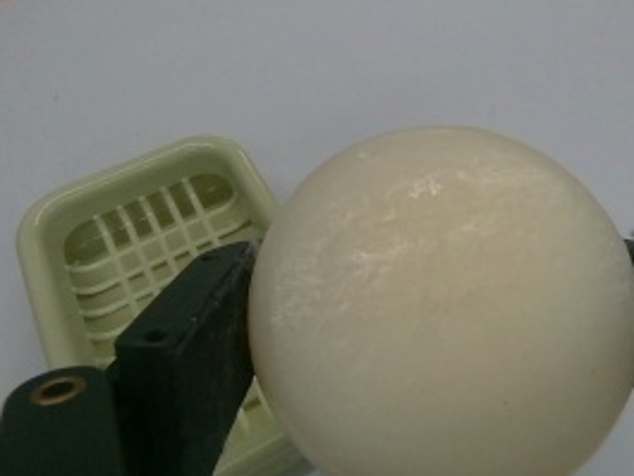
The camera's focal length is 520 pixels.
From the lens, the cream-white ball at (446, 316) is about 7.4 cm away.
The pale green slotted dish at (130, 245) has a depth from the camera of 20.4 cm.
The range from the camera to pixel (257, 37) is 28.7 cm.
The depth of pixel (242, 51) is 28.1 cm.
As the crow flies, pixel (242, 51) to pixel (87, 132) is 8.7 cm.
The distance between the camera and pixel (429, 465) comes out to 7.1 cm.
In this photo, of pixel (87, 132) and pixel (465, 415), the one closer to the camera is pixel (465, 415).
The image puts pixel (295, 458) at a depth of 16.5 cm.
